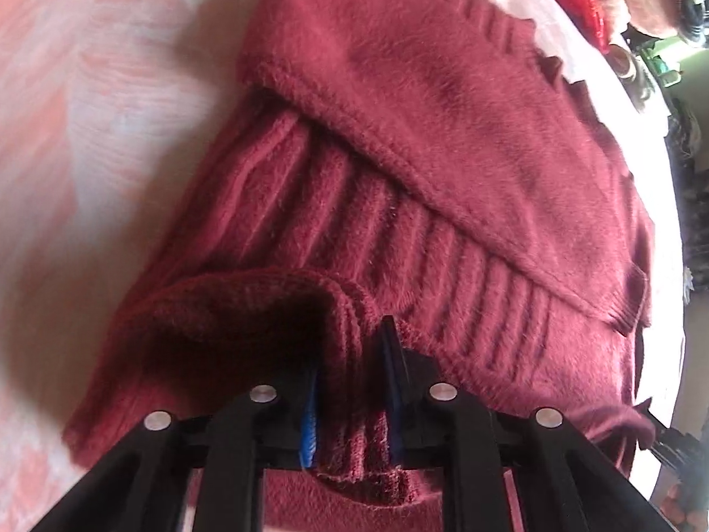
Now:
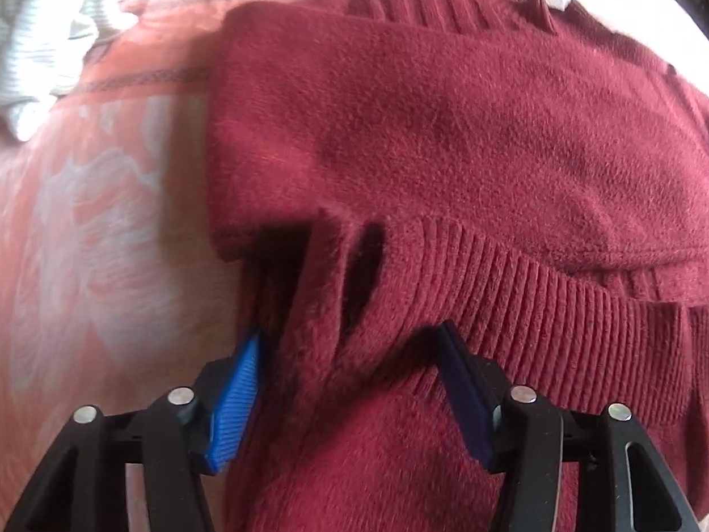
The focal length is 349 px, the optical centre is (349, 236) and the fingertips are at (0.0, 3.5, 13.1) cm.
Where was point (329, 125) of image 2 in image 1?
[368, 39]
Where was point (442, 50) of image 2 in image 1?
[473, 45]
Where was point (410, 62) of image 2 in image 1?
[447, 37]
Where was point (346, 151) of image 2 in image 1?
[371, 64]
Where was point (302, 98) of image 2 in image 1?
[358, 10]
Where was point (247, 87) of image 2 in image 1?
out of view
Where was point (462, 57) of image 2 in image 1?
[485, 58]
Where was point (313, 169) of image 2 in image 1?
[342, 60]
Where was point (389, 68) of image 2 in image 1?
[430, 32]
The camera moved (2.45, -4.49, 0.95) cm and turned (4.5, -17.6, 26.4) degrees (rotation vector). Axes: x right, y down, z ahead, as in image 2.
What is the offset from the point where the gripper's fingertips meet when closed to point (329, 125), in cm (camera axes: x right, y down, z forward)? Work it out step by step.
Match in image 1: (368, 39)
Lens distortion: too large to triangulate
Depth by eye: about 16.2 cm
Right of the camera: about -1.0 cm
Down from the camera: about -5.4 cm
Offset = (right, down, depth) - fingertips = (-1.0, -5.4, 16.2) - (0.0, 3.5, 13.1) = (-1.0, -8.9, 3.1) cm
Would closing now pinch that exact spot? no
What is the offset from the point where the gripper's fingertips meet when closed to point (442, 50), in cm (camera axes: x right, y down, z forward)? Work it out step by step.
Match in image 1: (473, 45)
Lens distortion: too large to triangulate
Depth by eye: about 17.5 cm
Right of the camera: about 5.4 cm
Down from the camera: about -10.7 cm
Offset = (right, down, depth) - fingertips = (5.4, -10.7, 17.5) - (0.0, 3.5, 13.1) = (5.4, -14.2, 4.4) cm
Would closing now pinch that exact spot? no
